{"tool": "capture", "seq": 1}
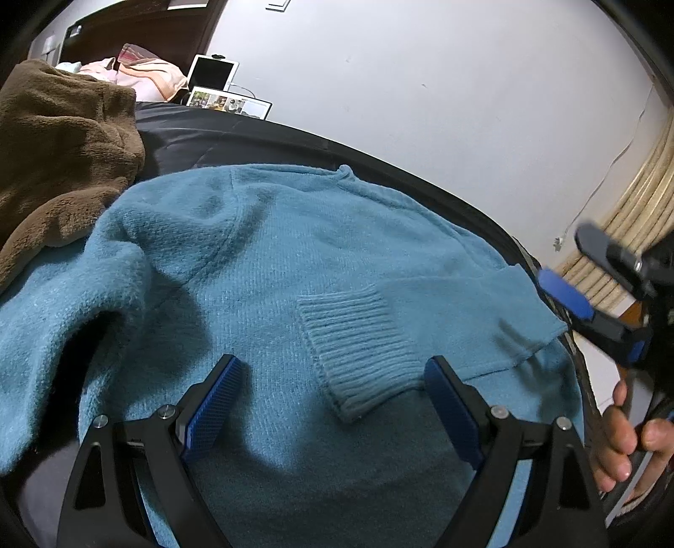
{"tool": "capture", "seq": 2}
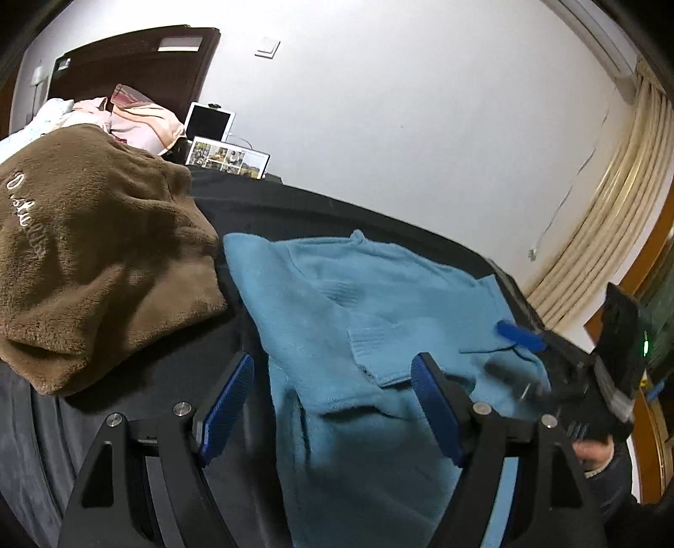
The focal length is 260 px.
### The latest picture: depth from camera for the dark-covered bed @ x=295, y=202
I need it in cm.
The depth is 46.7 cm.

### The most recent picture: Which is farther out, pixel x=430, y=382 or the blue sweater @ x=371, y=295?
I think the blue sweater @ x=371, y=295.

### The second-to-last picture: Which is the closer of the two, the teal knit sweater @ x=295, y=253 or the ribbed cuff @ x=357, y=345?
the ribbed cuff

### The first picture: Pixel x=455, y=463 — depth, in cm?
13.3 cm.

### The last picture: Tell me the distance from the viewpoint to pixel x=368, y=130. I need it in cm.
It's roughly 93.0 cm from the lens.

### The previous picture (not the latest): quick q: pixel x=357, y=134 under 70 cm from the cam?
No.

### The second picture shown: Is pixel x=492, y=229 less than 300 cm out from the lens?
Yes.

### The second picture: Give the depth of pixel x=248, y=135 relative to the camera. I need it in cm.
96.2 cm from the camera.

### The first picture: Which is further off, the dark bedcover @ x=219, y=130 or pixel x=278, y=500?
Farther: the dark bedcover @ x=219, y=130

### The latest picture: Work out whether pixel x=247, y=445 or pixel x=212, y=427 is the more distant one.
Pixel x=247, y=445, by depth.

